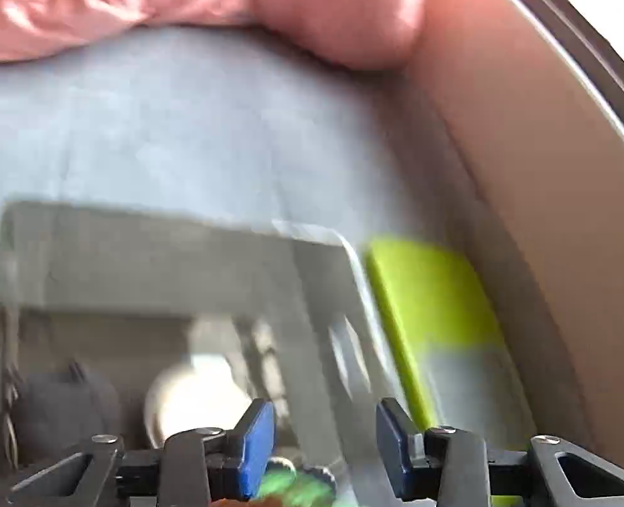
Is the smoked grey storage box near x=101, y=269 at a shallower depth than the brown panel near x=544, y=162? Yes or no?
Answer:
Yes
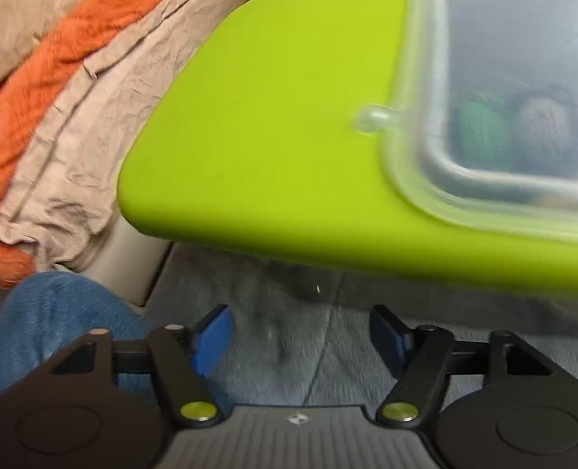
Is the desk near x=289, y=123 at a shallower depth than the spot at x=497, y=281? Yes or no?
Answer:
No
